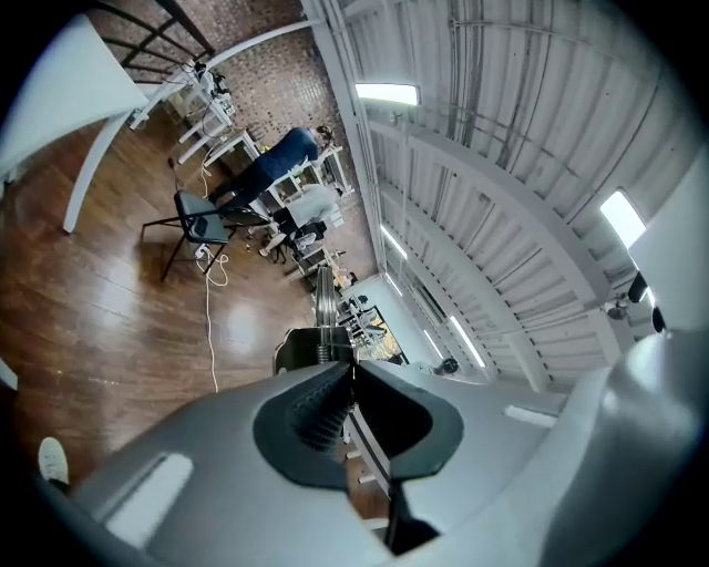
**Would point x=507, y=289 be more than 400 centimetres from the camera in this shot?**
no

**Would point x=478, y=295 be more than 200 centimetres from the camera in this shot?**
yes

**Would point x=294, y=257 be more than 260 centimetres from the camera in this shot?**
yes

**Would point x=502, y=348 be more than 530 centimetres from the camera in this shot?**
no

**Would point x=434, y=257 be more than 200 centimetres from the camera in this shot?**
yes

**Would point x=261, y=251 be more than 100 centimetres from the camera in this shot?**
yes

